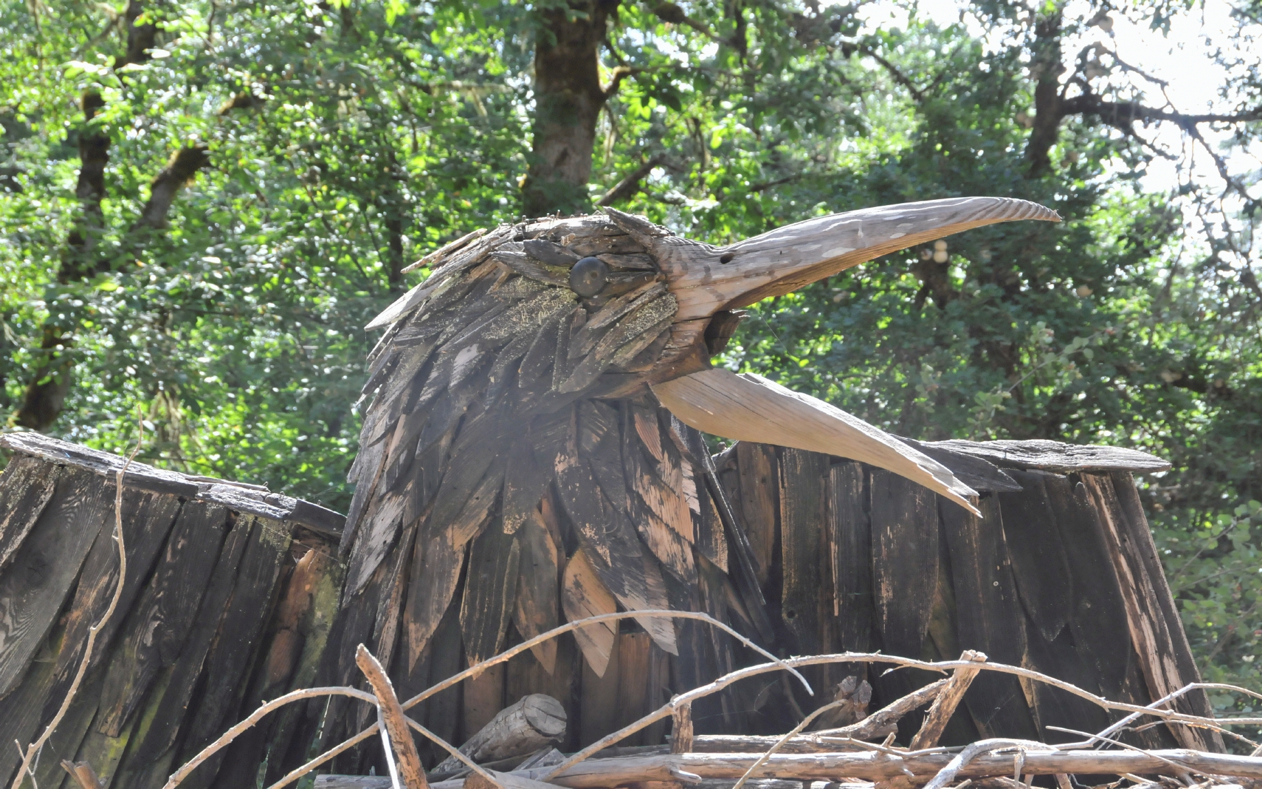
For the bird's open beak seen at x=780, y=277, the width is 1.0 m.
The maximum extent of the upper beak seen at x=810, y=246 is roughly 1.1 m.
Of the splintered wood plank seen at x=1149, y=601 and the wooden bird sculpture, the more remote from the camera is the splintered wood plank.
